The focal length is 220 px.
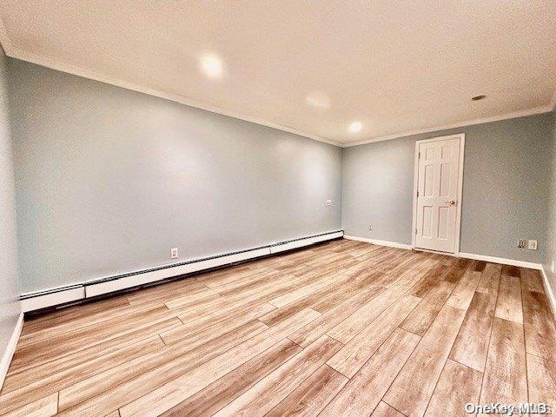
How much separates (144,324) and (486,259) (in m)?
4.81

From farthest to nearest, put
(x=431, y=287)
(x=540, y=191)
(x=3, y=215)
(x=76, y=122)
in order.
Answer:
1. (x=540, y=191)
2. (x=431, y=287)
3. (x=76, y=122)
4. (x=3, y=215)

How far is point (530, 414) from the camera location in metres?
1.07

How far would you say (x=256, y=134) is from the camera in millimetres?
3590

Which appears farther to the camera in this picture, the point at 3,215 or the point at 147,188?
the point at 147,188

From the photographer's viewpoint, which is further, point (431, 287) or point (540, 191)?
point (540, 191)

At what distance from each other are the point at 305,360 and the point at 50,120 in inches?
117

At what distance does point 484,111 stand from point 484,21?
2310mm

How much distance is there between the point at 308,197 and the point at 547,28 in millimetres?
3430

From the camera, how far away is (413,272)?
3045 millimetres

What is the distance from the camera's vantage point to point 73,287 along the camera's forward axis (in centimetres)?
210

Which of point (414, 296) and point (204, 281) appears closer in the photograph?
point (414, 296)

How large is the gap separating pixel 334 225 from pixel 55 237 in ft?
15.4

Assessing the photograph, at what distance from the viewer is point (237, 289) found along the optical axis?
8.17 ft

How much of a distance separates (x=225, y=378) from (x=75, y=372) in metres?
0.94

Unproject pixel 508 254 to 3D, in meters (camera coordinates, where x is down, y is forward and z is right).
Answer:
(0.71, 3.32, 3.53)

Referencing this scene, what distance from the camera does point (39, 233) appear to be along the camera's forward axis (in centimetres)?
197

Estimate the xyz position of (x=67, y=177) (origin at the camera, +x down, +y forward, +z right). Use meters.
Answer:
(-0.30, 2.08, -2.03)

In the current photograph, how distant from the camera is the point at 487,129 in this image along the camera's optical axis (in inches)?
136

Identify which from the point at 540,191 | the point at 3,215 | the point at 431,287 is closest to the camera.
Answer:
the point at 3,215

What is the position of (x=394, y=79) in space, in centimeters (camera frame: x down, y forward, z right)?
(-137, 230, 124)

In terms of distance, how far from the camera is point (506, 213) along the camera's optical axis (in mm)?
3326

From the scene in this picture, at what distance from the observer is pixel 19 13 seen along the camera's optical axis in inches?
58.5
